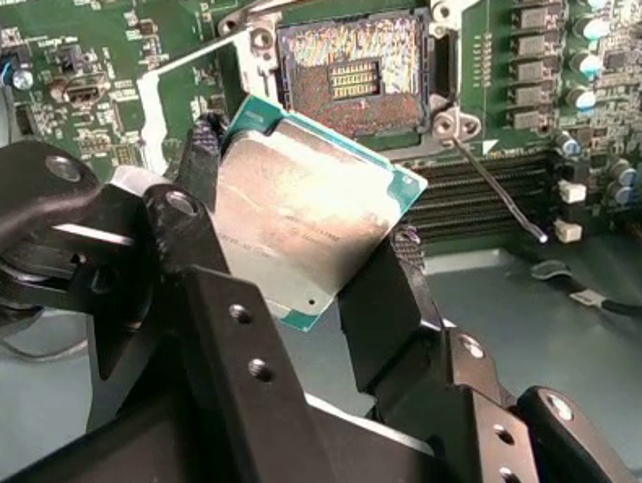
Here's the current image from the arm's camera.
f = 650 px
The spot at pixel <519, 275> or the spot at pixel <598, 386>: which one is nearer the camera?
(a) the spot at pixel <598, 386>
(b) the spot at pixel <519, 275>
a
The spot at pixel <553, 111> or the spot at pixel <112, 265>: which one is nearer the camera?
(a) the spot at pixel <553, 111>
(b) the spot at pixel <112, 265>
b
The spot at pixel <449, 251> or the spot at pixel <361, 17>: which one is nearer the camera?
(a) the spot at pixel <361, 17>
(b) the spot at pixel <449, 251>
a
Distance of the spot at pixel <0, 412> from the lens?
(a) 9.0 centimeters
(b) 5.5 centimeters
(c) 15.0 centimeters
(d) 24.9 centimeters
d
